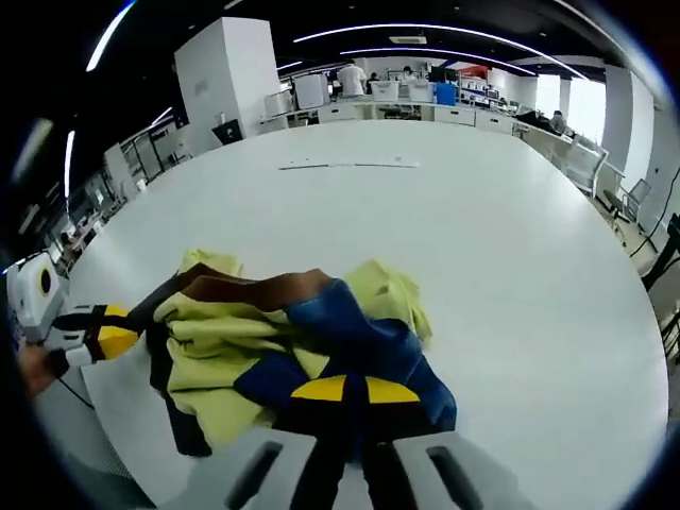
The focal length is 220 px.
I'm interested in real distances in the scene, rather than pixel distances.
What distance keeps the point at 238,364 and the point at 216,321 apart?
34mm

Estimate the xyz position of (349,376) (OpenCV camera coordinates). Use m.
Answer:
(-0.001, 0.054, 0.106)

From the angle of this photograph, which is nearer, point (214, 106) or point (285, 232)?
point (285, 232)

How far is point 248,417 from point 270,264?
154 millimetres

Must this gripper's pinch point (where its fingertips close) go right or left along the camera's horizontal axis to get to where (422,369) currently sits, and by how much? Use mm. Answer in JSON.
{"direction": "right", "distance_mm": 29}

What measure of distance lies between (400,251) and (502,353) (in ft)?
0.426

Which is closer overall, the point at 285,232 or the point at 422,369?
the point at 422,369

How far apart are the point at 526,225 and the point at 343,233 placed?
23.2cm

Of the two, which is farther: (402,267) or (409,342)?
(402,267)

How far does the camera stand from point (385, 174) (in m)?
0.337

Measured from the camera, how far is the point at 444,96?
1515 millimetres

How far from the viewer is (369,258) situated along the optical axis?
0.208 metres

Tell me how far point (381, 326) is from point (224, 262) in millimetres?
192

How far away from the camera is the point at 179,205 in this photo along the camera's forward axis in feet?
1.416

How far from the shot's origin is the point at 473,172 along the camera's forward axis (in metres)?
0.327

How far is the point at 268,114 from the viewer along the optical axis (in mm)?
1996

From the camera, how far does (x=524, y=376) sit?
0.358ft

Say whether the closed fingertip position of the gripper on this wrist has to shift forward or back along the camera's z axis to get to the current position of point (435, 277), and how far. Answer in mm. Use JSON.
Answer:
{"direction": "forward", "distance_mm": 55}

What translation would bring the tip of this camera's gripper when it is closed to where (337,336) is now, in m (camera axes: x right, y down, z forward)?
(-0.018, -0.022, -0.015)

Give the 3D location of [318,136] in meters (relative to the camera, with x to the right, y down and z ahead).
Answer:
(-0.105, -0.434, 0.618)

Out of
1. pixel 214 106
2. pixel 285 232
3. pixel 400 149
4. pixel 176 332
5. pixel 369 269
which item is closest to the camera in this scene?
pixel 176 332

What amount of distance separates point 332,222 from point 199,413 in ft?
0.756

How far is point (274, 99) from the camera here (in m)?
1.823

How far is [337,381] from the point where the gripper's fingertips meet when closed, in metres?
0.036

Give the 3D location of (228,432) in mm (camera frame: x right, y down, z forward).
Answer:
(-71, 94, 91)

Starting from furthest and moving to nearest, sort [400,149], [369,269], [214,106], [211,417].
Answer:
[214,106] → [400,149] → [369,269] → [211,417]

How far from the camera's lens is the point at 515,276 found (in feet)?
0.553
